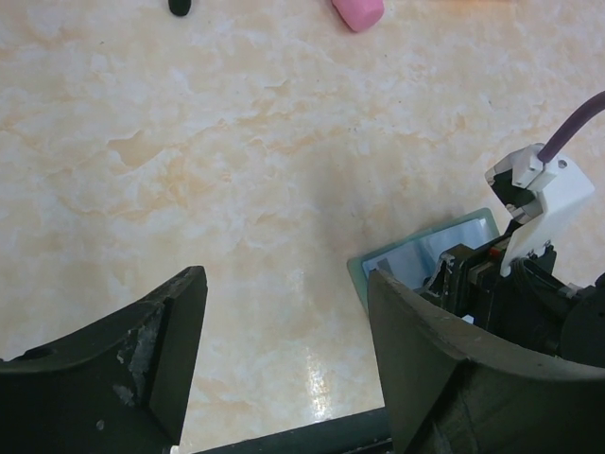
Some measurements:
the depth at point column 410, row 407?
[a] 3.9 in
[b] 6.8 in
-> [a]
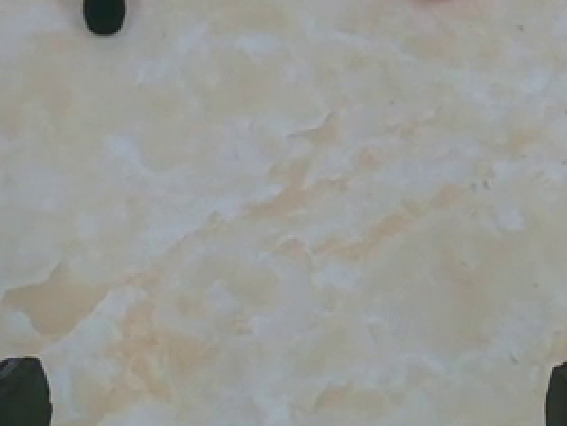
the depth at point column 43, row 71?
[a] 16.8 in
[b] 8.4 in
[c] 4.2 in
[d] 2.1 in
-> [a]
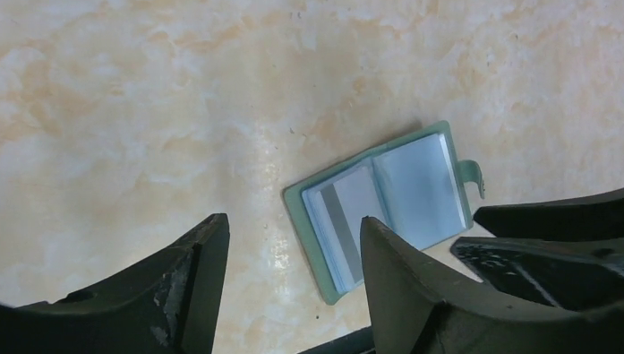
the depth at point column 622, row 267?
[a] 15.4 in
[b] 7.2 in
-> [b]
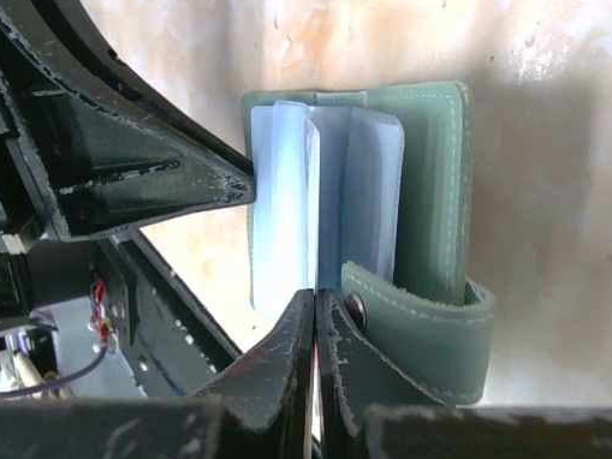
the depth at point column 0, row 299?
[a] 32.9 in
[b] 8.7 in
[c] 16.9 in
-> [c]
